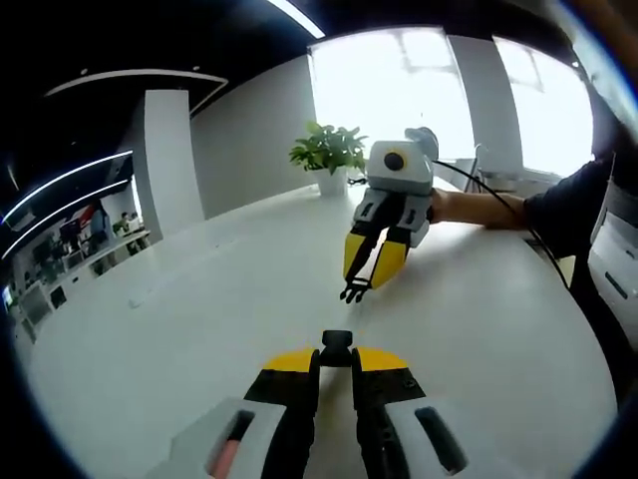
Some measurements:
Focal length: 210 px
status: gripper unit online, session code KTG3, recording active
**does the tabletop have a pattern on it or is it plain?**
the tabletop is plain white with no obvious pattern.

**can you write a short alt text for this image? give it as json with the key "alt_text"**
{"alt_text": "fisheye view of a hand holding a white, black and yellow gripper over a white table in an office"}

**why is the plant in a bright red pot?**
it isn't, the pot is white

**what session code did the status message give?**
the session code is KTG3.

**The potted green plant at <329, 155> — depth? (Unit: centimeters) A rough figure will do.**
85 centimetres.

